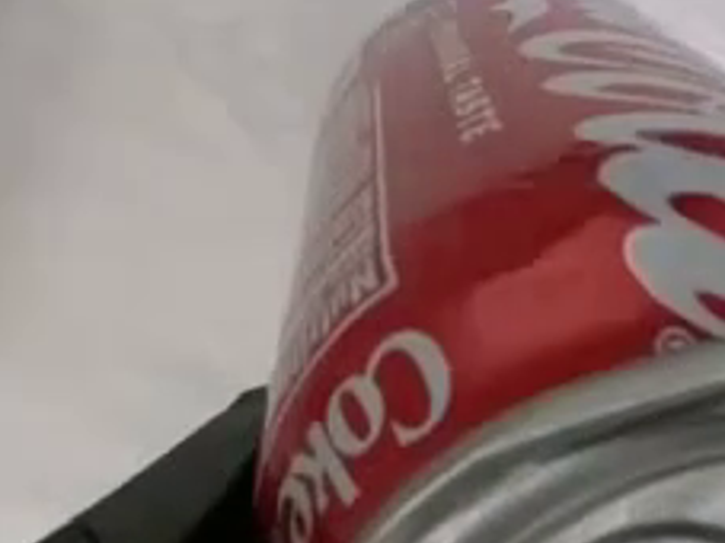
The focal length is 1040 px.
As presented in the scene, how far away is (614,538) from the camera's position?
0.226 ft

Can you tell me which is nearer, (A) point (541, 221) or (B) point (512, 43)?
(A) point (541, 221)

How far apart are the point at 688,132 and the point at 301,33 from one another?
0.608 ft

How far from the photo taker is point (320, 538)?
0.074 metres

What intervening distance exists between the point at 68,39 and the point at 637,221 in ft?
0.700

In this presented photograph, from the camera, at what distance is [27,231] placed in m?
0.274

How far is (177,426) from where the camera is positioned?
0.287m

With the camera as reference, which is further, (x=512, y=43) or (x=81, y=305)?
(x=81, y=305)

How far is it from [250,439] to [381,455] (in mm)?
25

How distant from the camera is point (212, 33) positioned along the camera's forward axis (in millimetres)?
258

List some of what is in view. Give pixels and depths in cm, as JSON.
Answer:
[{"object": "red cola can", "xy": [630, 346], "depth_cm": 6.5}]

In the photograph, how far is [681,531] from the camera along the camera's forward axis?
69 mm

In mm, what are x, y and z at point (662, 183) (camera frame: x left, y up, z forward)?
(-22, 6, 75)

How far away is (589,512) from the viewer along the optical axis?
0.068 meters

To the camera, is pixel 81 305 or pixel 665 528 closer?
pixel 665 528

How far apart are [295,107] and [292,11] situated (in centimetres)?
2.3

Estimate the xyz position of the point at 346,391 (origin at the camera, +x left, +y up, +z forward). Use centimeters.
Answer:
(0.1, -0.9, 7.6)

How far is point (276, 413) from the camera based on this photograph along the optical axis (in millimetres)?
84
